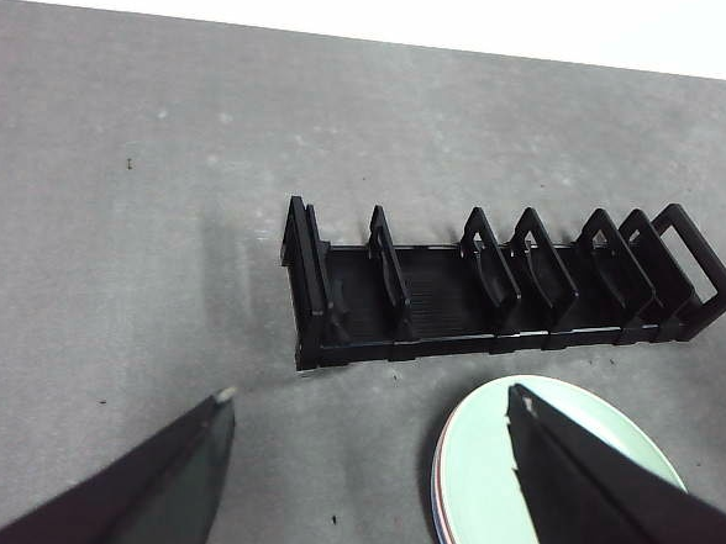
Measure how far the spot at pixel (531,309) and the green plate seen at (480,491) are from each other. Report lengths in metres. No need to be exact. 0.18 metres
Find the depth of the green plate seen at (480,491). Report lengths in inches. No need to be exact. 16 inches
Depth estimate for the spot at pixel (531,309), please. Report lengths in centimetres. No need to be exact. 52 centimetres
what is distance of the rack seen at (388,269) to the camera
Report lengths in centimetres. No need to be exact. 45 centimetres
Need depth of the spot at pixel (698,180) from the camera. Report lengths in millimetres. 745 millimetres
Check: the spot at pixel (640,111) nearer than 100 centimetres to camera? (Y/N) Y
